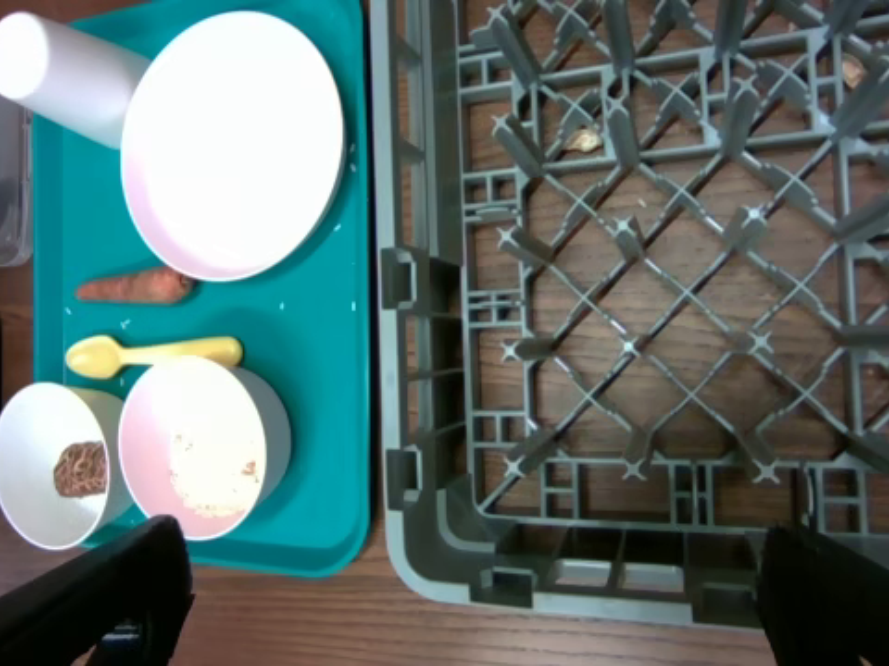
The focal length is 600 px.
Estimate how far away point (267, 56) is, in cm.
41.0
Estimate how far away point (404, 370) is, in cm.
28.6
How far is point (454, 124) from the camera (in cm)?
35.5
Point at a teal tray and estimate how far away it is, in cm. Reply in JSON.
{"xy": [295, 311], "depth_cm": 41.5}
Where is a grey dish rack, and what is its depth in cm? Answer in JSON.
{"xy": [851, 372], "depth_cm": 30.1}
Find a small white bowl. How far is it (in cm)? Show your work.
Position in the image: (56, 415)
Edges: (51, 384), (67, 547)
Size in the image = sqrt((67 - 51)^2 + (547 - 384)^2) = 164 px
True size: about 12.0 cm
Depth = focal length * true size / size in the image = 600 * 12.0 / 164 = 43.9 cm
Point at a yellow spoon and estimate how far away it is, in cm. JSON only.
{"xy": [97, 357], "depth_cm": 45.3}
